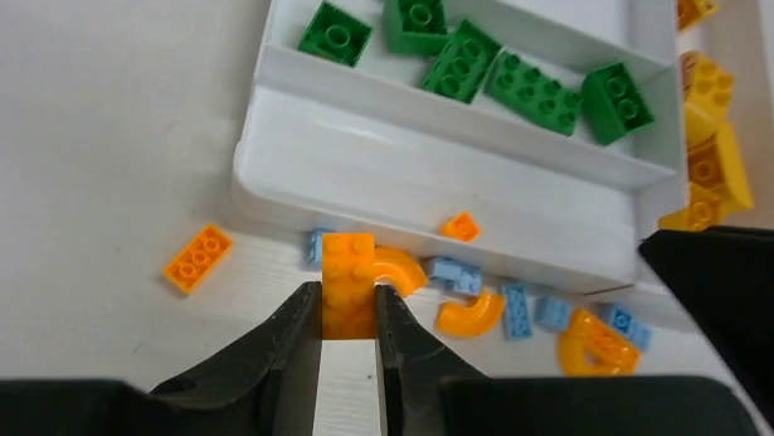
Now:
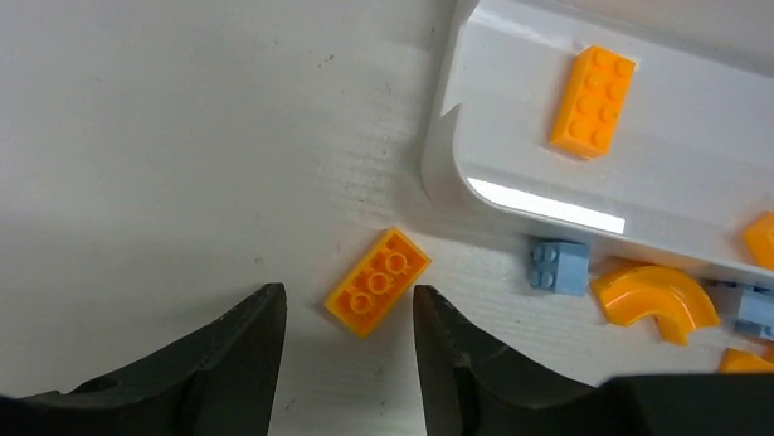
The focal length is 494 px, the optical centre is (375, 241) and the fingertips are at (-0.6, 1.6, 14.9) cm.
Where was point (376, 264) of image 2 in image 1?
[198, 246]
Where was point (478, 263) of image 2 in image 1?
[270, 248]
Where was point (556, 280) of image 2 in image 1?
[323, 254]
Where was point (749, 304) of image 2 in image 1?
[439, 267]
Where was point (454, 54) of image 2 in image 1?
[245, 121]
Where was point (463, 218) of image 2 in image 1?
[258, 219]
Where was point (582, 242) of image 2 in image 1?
[333, 228]
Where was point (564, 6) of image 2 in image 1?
[318, 100]
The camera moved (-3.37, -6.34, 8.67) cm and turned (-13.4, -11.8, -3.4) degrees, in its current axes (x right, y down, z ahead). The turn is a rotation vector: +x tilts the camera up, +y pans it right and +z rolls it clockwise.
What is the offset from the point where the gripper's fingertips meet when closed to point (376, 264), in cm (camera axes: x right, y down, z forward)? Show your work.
Match in image 1: (198, 246)
Lens distortion: small
Corrected for the turn = (198, 246) rotated by (13.4, 11.8, 3.4) degrees = (307, 124)
Shift in y = 124 − 264 = -140 px
Pixels from centre = 124 − 241 = -117 px
Depth = (focal length × move down − pixels from centre × move ahead) ÷ shift = (494 × (-6.34) − (-117) × 8.67) ÷ (-140) = (-3131.96 − (-1014.39)) ÷ (-140) = -2117.57 ÷ (-140) = 15.1 cm
Right of the camera = (x − centre x) × depth ÷ focal length = (376 − 375) × 15.1 ÷ 494 = 0.0 cm
Down from the camera = (y − centre y) × depth ÷ focal length = (264 − 241) × 15.1 ÷ 494 = 0.7 cm
From the fingertips = (right, down, depth) − fingertips = (0.0, 0.7, 15.1) − (-0.6, 1.6, 14.9) = (0.6, -0.9, 0.2) cm
Between the fingers? maybe
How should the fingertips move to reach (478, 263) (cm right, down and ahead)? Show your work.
Match in image 1: (270, 248)
Lens distortion: small
Corrected for the turn = (270, 248) rotated by (13.4, 11.8, 3.4) degrees = (376, 128)
Shift in y = 128 − 263 = -135 px
Pixels from centre = 128 − 241 = -113 px
Depth = (focal length × move down − pixels from centre × move ahead) ÷ shift = (494 × (-6.34) − (-113) × 8.67) ÷ (-135) = (-3131.96 − (-979.71)) ÷ (-135) = -2152.25 ÷ (-135) = 15.9 cm
Right of the camera = (x − centre x) × depth ÷ focal length = (478 − 375) × 15.9 ÷ 494 = 3.3 cm
Down from the camera = (y − centre y) × depth ÷ focal length = (263 − 241) × 15.9 ÷ 494 = 0.7 cm
From the fingertips = (right, down, depth) − fingertips = (3.3, 0.7, 15.9) − (-0.6, 1.6, 14.9) = (3.9, -0.9, 1.0) cm
Between the fingers? maybe
